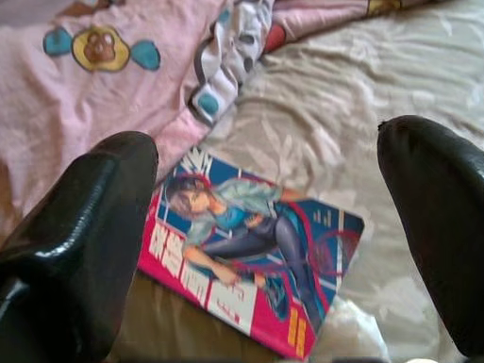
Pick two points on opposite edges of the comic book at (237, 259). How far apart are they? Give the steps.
Actual span: about 15.3 cm
Edges: (214, 314), (271, 183)
Span in the image = sqrt((271 - 214)^2 + (314 - 183)^2) = 143 px
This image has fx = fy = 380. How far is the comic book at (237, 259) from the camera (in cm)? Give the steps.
Depth = focal length * actual span / span in the image = 380 * 15.3 / 143 = 40.7 cm
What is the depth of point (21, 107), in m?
0.449
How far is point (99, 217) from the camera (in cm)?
6.2
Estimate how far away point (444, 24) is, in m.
0.594
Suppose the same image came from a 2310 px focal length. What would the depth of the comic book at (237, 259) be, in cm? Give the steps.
Depth = focal length * actual span / span in the image = 2310 * 15.3 / 143 = 247.2 cm
